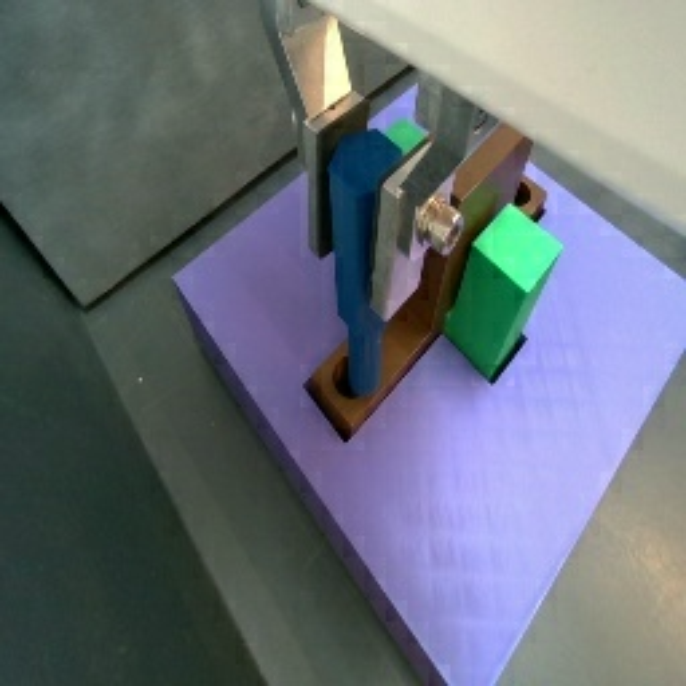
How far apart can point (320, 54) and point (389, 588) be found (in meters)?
0.16

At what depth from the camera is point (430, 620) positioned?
0.18 metres

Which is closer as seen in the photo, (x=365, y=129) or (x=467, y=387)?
(x=365, y=129)

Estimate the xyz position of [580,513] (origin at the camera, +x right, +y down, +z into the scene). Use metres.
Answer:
(0.115, 0.059, 0.194)

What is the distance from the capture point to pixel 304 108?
123 millimetres

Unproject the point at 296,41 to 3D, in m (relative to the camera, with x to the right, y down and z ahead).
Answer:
(-0.011, -0.063, 0.116)

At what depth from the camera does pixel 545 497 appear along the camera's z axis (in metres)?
0.20

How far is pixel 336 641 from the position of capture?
221mm

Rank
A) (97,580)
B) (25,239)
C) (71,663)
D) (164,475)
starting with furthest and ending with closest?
(25,239), (164,475), (97,580), (71,663)

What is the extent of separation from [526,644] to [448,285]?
0.15m

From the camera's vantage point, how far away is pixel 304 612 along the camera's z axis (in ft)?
0.74

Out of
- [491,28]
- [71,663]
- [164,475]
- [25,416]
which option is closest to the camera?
[491,28]

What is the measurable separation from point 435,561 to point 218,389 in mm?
166

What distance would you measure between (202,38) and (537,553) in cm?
35.1

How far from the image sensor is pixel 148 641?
0.16 metres

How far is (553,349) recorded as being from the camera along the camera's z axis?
232 mm

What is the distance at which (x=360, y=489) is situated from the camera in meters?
0.20

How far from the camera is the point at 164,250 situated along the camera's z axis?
34.0cm

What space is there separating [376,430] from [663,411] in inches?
8.06

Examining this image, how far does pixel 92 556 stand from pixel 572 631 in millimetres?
236

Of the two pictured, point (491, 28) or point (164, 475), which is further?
point (164, 475)

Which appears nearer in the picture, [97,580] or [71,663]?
[71,663]

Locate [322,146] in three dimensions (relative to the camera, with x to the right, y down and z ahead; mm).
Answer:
(-4, -45, 127)
